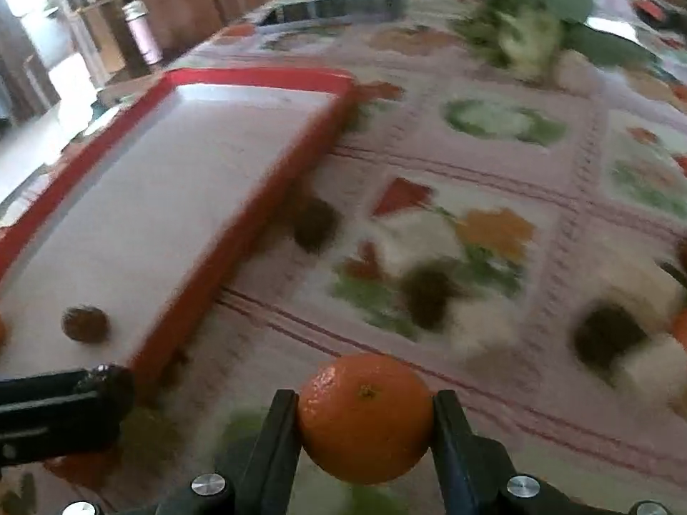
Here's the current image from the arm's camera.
i need the depth for the red-rimmed tray seen at (143, 227)
Measure in m.
Answer:
roughly 0.260 m
teleop here, will the orange seen at (365, 413) fit between the pads at 0.08 m open?
Answer:
yes
What's the z-distance of the orange seen at (365, 413) from the camera? Measure in m.
Answer:
roughly 0.102 m
Estimate how far the red-rimmed tray seen at (143, 227) lies from the orange seen at (365, 413) in the physical scene. Measure in m.
Answer:
roughly 0.224 m
